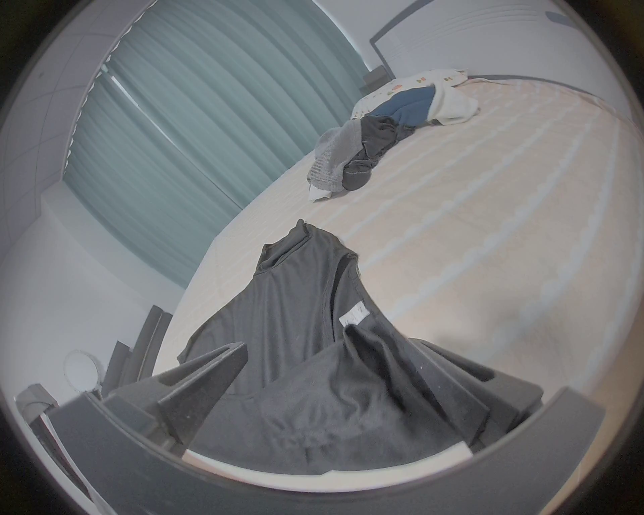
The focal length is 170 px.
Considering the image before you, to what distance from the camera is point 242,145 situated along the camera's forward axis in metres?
1.237

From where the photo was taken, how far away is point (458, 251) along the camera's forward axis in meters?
0.152

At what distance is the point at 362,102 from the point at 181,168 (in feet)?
5.247

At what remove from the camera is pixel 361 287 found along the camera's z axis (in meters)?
0.203

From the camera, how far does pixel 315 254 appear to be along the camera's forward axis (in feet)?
0.947

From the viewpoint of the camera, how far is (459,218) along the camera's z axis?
171mm

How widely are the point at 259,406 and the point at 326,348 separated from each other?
0.122 m

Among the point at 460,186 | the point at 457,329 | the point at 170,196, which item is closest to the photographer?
the point at 457,329

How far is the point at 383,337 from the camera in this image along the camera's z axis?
0.491ft

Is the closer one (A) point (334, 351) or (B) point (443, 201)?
(A) point (334, 351)

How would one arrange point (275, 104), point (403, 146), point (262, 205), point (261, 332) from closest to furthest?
1. point (261, 332)
2. point (403, 146)
3. point (262, 205)
4. point (275, 104)

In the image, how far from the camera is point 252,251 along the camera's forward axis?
0.516 m

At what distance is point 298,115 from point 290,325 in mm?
1578

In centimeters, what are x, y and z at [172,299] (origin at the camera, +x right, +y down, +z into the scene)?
(-206.9, 58.0, 190.7)

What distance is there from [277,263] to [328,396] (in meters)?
0.266

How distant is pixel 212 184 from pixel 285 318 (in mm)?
1687

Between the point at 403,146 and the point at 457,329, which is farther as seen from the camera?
the point at 403,146

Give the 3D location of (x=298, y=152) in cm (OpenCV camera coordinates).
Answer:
(-20.3, -91.4, 135.7)

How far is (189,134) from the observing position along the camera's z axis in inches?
41.91

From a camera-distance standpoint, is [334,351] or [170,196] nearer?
[334,351]

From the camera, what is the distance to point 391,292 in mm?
177

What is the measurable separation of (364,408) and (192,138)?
1.905 m

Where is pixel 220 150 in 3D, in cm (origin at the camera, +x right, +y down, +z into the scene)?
(-87.5, -92.9, 121.9)
